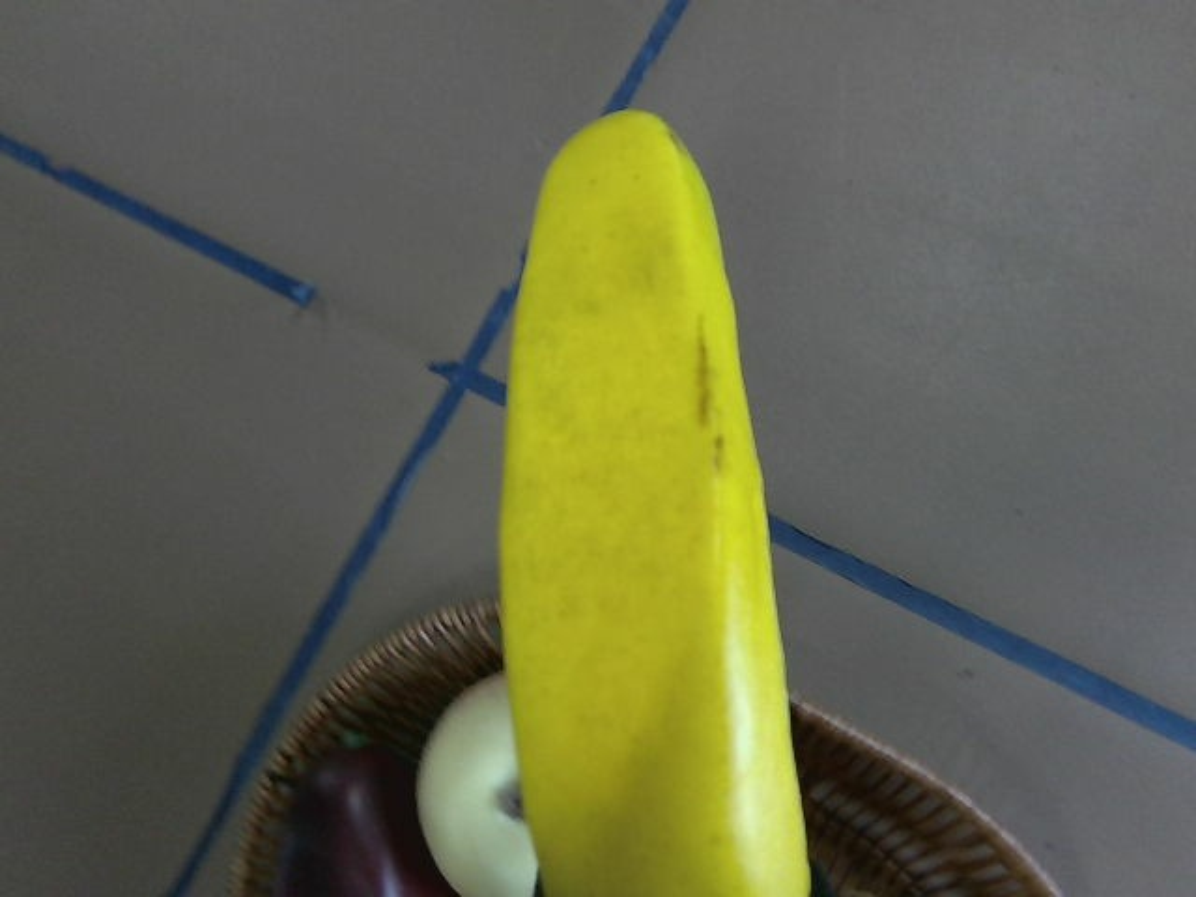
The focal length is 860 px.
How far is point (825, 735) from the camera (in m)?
0.299
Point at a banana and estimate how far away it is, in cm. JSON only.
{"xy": [641, 636], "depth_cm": 11.7}
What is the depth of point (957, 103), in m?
0.391
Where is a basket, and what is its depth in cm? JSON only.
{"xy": [890, 832], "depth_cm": 30.7}
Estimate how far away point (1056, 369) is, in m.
0.357
